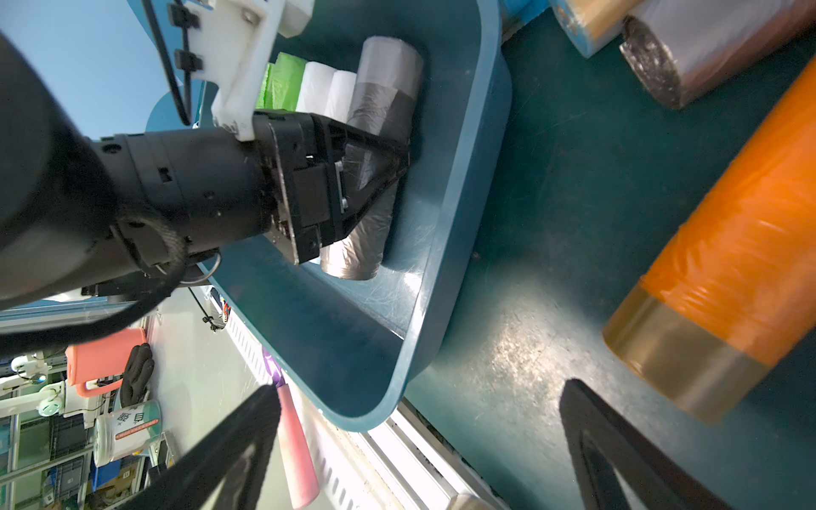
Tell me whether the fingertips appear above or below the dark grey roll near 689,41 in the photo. below
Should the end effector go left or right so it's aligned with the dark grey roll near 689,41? right
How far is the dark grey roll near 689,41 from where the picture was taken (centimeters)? 10.9 centimeters
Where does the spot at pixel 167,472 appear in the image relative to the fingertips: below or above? below
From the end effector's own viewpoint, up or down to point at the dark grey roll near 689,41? up
